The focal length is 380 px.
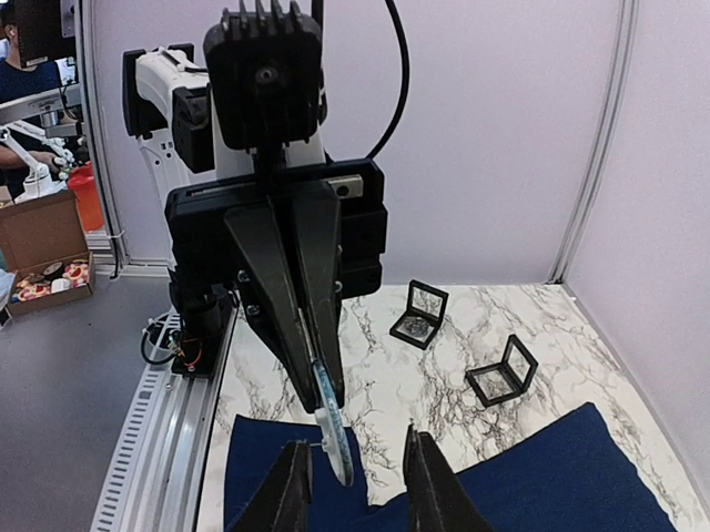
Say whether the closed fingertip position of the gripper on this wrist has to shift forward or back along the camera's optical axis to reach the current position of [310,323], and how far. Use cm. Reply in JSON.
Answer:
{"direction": "forward", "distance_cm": 3.3}

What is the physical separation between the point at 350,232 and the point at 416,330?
1.594 ft

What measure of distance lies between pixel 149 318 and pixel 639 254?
3.005 ft

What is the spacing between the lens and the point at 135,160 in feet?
2.121

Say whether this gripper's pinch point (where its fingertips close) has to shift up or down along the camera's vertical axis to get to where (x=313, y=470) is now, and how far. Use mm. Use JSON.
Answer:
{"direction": "down", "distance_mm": 197}

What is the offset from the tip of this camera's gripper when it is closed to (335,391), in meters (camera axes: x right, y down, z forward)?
(-0.004, -0.011, 0.023)

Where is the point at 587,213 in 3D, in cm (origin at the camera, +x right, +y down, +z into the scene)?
(54.9, -11.5, 74.5)

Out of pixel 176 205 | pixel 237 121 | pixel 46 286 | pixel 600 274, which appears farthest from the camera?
pixel 600 274

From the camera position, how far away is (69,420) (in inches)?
16.53

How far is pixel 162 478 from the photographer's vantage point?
0.383 meters

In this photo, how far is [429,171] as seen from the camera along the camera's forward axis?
70.5cm

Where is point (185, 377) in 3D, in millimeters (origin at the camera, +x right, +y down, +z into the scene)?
(-240, 170, 524)

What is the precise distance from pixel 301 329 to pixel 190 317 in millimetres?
487

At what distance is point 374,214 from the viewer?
17.6 centimetres

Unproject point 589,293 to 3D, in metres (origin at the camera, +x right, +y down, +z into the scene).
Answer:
(0.543, 0.065, 0.732)

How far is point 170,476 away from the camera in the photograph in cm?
38.7

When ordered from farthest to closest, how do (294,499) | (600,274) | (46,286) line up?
(600,274) > (46,286) > (294,499)

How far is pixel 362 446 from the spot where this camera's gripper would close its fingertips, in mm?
404

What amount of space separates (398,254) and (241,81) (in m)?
0.709

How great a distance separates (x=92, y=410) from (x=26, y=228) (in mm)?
454

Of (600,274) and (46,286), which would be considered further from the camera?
(600,274)

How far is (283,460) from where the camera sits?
78mm

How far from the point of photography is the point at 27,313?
0.583 metres

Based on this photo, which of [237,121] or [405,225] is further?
[405,225]

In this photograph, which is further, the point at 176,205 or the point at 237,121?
the point at 176,205

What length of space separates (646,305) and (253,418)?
0.697 m

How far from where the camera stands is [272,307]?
12.6 centimetres
